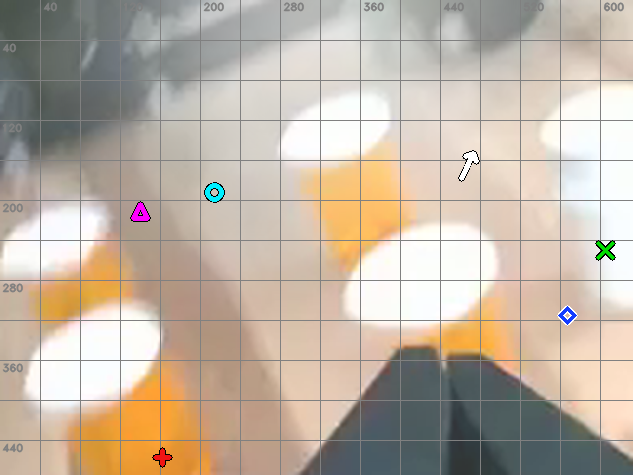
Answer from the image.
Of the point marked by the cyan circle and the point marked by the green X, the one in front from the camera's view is the point marked by the green X.
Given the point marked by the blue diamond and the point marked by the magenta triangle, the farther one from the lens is the point marked by the magenta triangle.
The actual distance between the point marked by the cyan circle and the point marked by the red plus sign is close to 25.0 cm.
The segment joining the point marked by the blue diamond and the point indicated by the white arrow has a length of 15.0 cm.
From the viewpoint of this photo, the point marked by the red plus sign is 35.8 cm away.
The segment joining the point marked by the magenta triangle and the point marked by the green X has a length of 30.9 cm.
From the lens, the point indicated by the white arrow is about 51.8 cm away.
